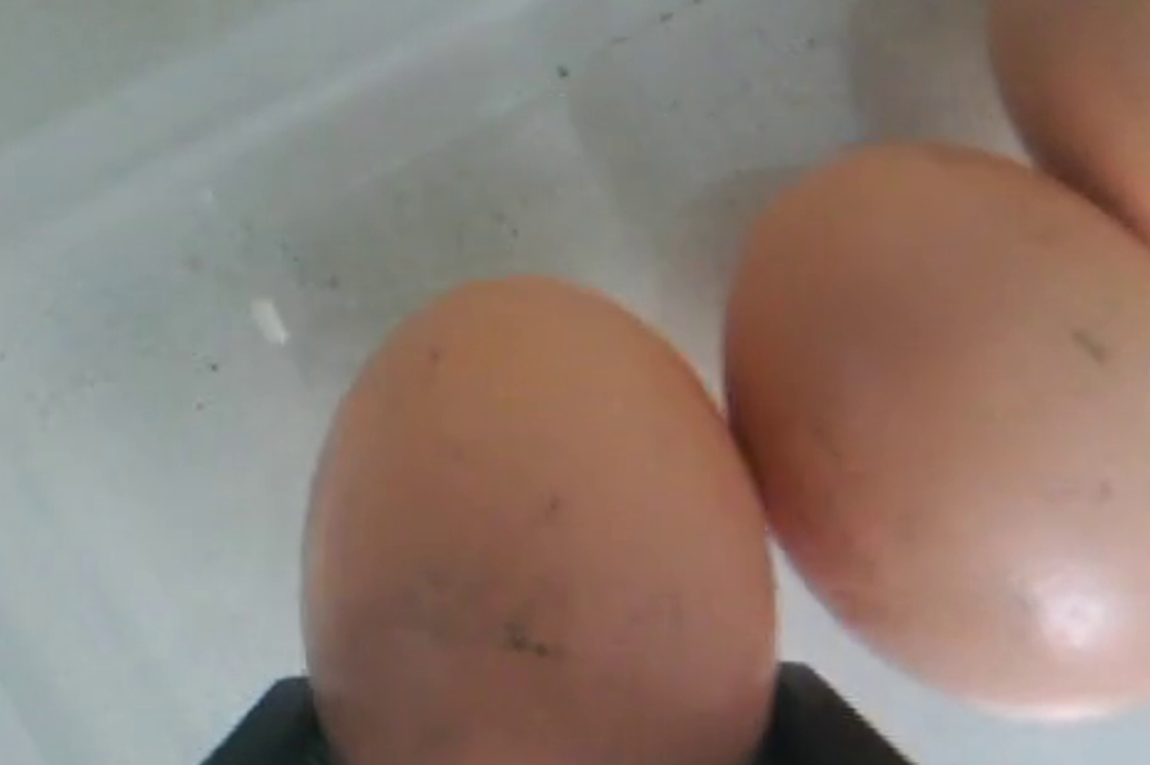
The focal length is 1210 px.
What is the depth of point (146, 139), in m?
0.137
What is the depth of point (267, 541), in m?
0.146
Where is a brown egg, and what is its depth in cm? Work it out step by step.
Location: (985, 410)
Edges: (879, 149), (1105, 712)
Apparent size = √((1105 - 879)² + (712 - 149)²) = 607 px
Actual size ≈ 5.5 cm
Depth = focal length · actual size / apparent size = 1210 · 5.5 / 607 = 11.0 cm
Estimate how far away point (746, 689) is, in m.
0.100
